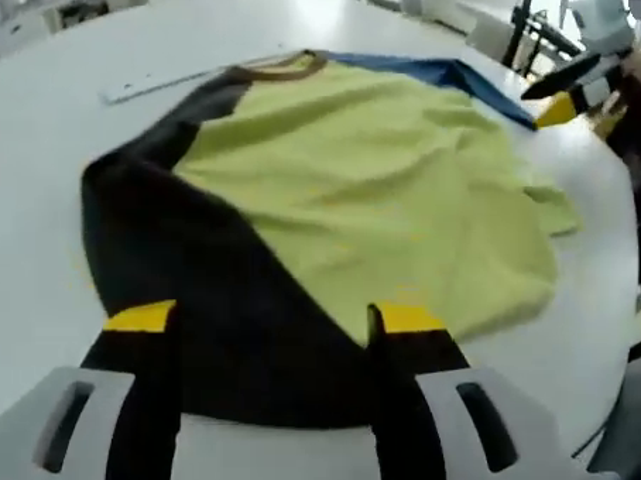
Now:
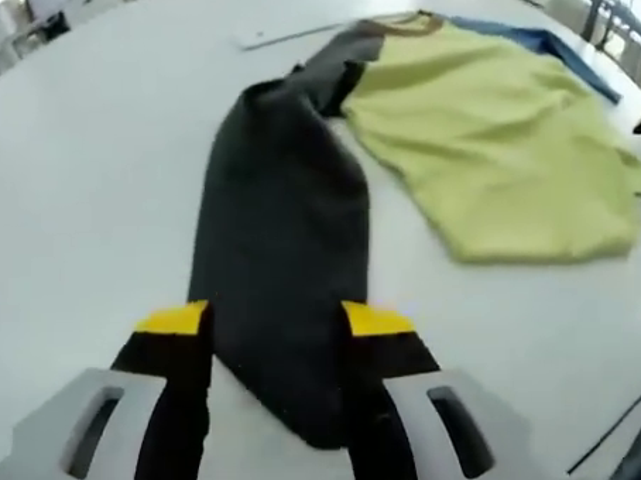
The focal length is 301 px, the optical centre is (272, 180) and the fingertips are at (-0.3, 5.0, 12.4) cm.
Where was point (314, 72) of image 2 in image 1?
[155, 136]
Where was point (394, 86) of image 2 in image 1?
[240, 144]
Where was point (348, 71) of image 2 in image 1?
[180, 134]
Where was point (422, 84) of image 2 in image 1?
[278, 137]
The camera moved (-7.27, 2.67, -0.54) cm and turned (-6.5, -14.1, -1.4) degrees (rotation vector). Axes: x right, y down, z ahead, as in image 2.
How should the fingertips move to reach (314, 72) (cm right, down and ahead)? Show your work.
Match in image 1: (155, 136)
Lens distortion: too large to triangulate
Depth: about 25.3 cm
Right of the camera: about 3.7 cm
Down from the camera: about -9.6 cm
Offset = (right, down, depth) - fingertips = (3.7, -9.6, 25.3) - (-0.3, 5.0, 12.4) = (4.0, -14.6, 12.9) cm
Between the fingers? no
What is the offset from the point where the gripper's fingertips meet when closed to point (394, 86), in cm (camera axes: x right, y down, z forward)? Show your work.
Match in image 1: (240, 144)
Lens distortion: too large to triangulate
Depth: about 23.7 cm
Right of the camera: about 10.6 cm
Down from the camera: about -8.2 cm
Offset = (right, down, depth) - fingertips = (10.6, -8.2, 23.7) - (-0.3, 5.0, 12.4) = (10.9, -13.2, 11.3) cm
Between the fingers? no
